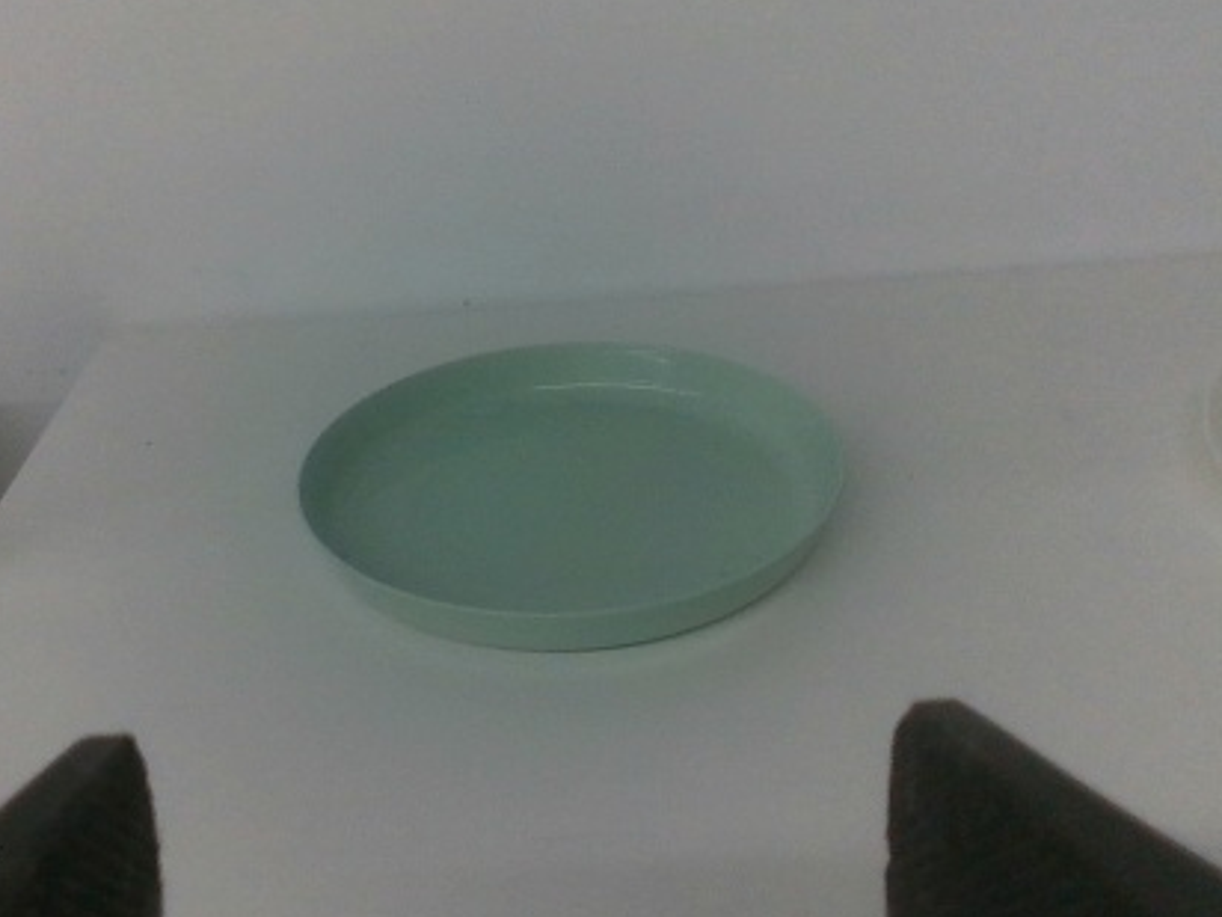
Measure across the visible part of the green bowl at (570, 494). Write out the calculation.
Actual size ~ 18.5 cm
Edge pixels: (301, 497), (837, 497)
Apparent size = 837 - 301 = 536 px
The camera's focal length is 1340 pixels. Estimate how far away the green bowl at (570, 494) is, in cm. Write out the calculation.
Distance from the camera = focal length * actual size / apparent size = 1340 * 18.5 / 536 = 46.2 cm
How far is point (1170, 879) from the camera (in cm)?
8.5
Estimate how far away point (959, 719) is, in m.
0.112
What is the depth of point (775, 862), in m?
0.326
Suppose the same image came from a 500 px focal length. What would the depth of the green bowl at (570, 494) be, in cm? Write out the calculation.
Distance from the camera = focal length * actual size / apparent size = 500 * 18.5 / 536 = 17.3 cm
